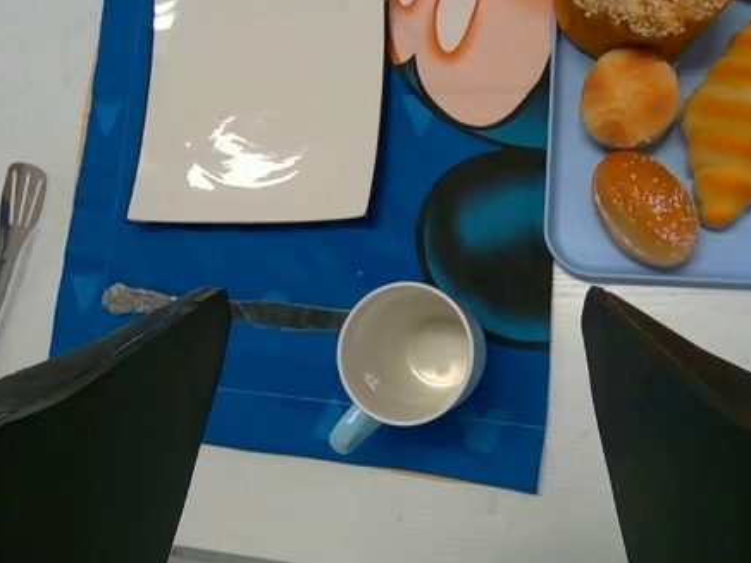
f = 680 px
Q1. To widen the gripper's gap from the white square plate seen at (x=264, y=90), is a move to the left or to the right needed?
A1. right

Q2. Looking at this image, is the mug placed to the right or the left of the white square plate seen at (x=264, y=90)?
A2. right

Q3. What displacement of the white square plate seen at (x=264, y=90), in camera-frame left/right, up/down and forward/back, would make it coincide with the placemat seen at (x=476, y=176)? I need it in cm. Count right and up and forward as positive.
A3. (16.9, -7.4, -4.4)

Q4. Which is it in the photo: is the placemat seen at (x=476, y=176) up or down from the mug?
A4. up

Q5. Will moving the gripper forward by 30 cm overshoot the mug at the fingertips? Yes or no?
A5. Yes

